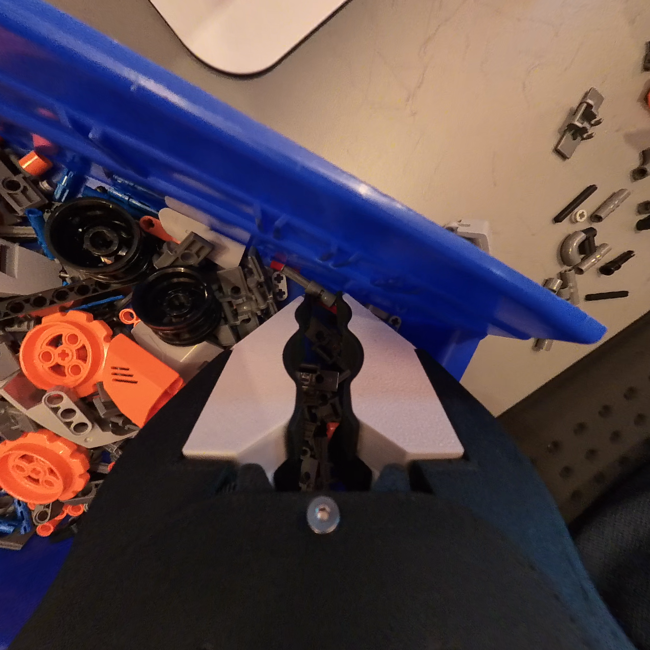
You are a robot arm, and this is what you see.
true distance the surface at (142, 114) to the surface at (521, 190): 19.8 centimeters
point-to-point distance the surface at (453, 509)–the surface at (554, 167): 21.1 centimeters
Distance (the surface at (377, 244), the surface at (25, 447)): 16.9 centimeters
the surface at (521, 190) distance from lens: 16.7 centimeters
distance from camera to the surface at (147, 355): 11.9 centimeters
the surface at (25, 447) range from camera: 11.9 centimeters
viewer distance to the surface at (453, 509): 5.0 centimeters
